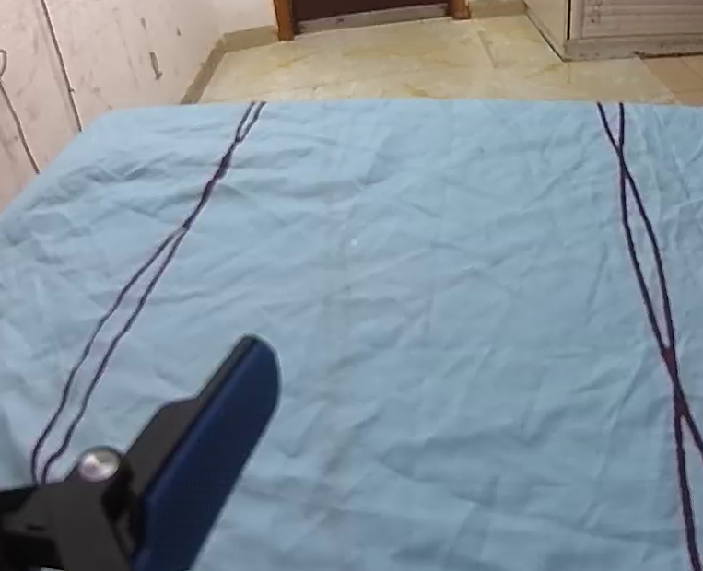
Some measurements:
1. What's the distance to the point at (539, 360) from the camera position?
6.9 inches
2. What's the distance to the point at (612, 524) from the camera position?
5.2 inches
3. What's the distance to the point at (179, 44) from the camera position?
78.8 inches
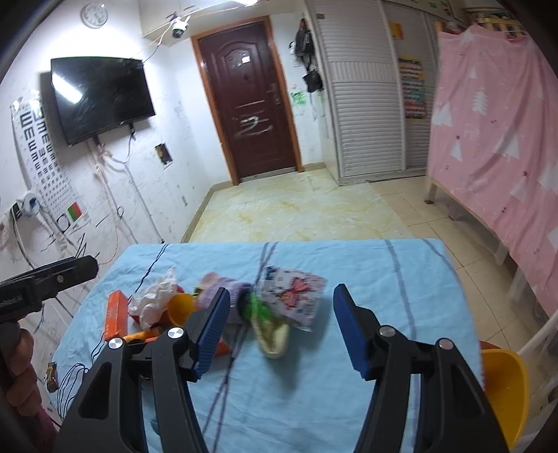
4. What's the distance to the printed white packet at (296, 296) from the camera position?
7.4 inches
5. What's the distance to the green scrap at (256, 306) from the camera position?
7.3 inches
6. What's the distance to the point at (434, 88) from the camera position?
55.0 inches
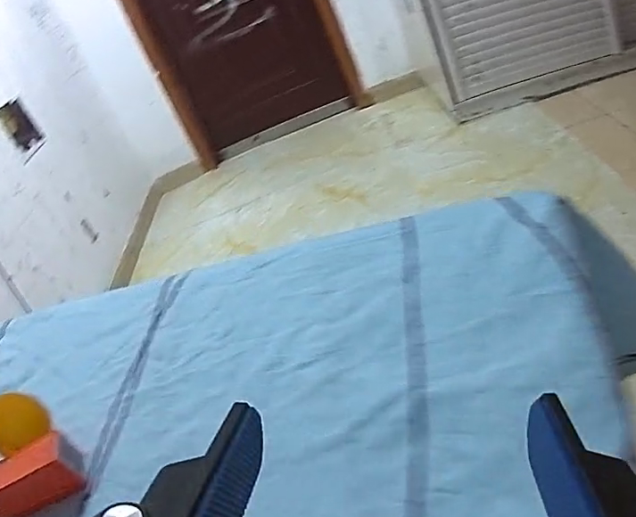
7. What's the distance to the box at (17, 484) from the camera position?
9.2 inches
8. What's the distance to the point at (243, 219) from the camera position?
86.1 inches
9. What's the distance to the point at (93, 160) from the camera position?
88.2 inches
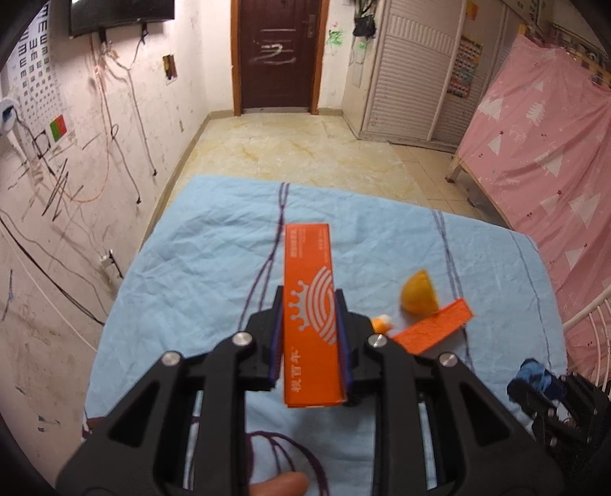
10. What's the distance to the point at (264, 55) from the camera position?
68.7 inches
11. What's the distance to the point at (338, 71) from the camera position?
76.5 inches
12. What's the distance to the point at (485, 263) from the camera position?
9.6 inches
